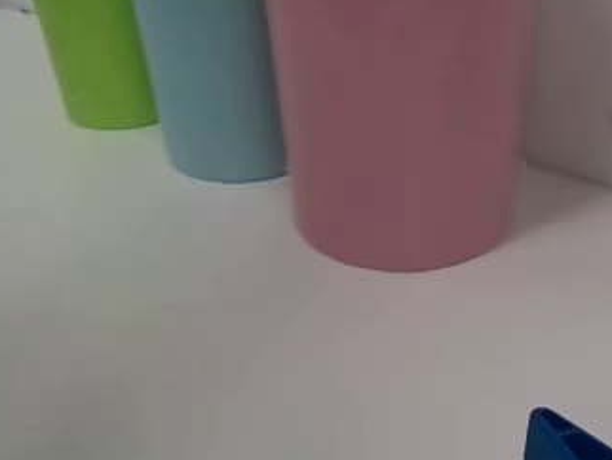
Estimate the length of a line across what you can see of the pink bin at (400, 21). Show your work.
Real span ≈ 14.3 cm
Edge pixels: (276, 69), (528, 48)
Span in pixels = √((528 − 276)² + (69 − 48)²) = 253 px
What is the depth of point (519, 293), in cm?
43.3
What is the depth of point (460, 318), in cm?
42.0
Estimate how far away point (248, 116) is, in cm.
55.2
